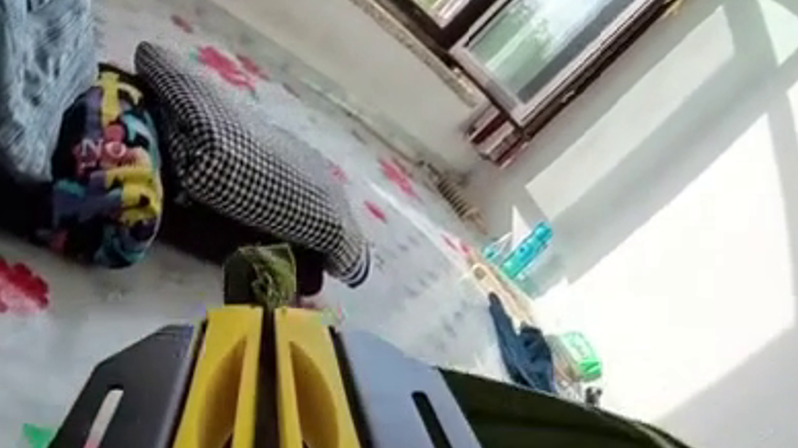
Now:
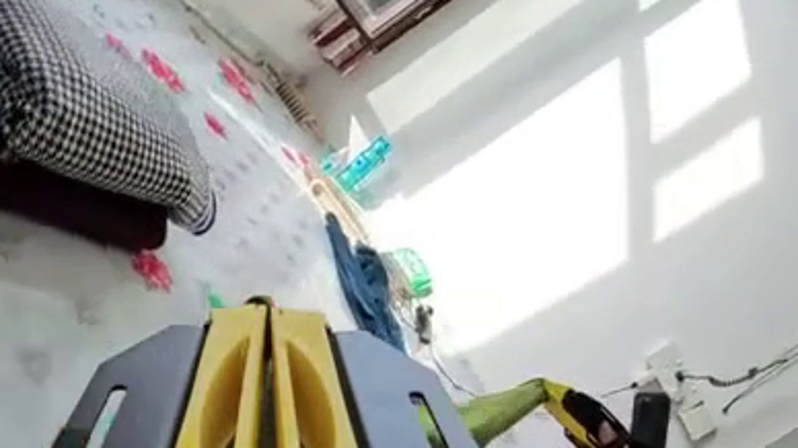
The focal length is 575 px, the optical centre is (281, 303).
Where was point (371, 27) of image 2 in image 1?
[520, 116]
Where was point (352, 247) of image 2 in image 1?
[516, 327]
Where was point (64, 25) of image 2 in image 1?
[228, 97]
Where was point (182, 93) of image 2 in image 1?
[343, 181]
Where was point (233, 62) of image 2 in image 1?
[393, 161]
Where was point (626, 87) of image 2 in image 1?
[776, 143]
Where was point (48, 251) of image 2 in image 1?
[216, 285]
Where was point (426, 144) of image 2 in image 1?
[587, 228]
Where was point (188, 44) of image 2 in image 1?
[349, 144]
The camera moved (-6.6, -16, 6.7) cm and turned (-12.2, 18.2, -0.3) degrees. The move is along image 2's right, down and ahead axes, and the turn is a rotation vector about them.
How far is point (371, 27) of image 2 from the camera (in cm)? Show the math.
Match in image 1: (520, 116)
Lens distortion: too large to triangulate
Depth ≈ 232.5 cm
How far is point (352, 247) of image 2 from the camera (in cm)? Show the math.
Match in image 1: (516, 327)
Lens distortion: too large to triangulate
Depth ≈ 209.3 cm
